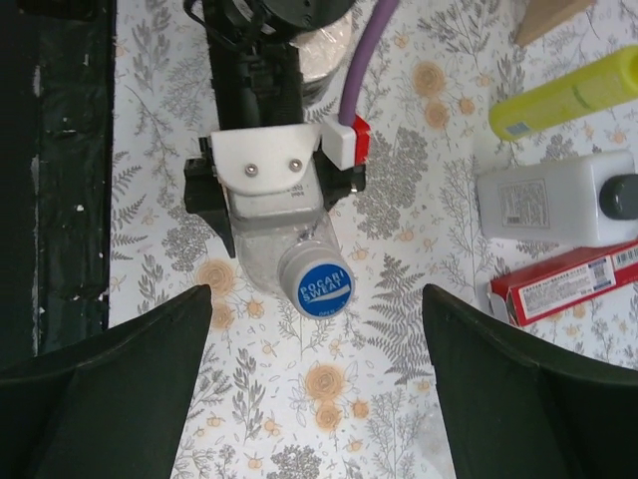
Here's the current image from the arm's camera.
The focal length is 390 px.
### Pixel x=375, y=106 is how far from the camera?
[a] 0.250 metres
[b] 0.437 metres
b

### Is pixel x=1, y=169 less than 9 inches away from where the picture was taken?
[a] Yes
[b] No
b

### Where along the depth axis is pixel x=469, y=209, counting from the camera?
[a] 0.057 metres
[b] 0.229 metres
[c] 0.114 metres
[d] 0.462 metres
d

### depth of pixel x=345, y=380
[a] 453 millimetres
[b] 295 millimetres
a

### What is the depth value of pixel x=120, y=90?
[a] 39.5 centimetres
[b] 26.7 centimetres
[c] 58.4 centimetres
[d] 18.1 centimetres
a

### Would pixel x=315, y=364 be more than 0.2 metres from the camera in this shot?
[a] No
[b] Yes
b

